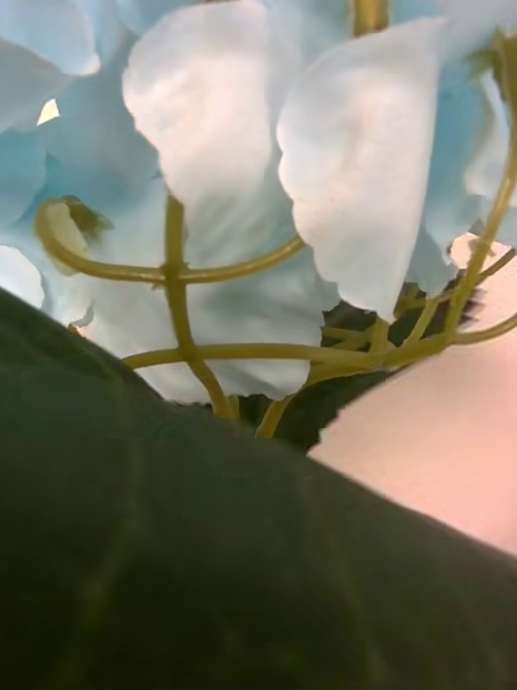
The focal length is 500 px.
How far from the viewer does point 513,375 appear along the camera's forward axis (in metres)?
0.206

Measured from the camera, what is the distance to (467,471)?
0.686 ft

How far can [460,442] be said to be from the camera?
0.208m

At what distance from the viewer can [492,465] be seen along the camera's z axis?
209mm

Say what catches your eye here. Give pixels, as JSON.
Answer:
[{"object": "dark leaf", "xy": [195, 585]}]
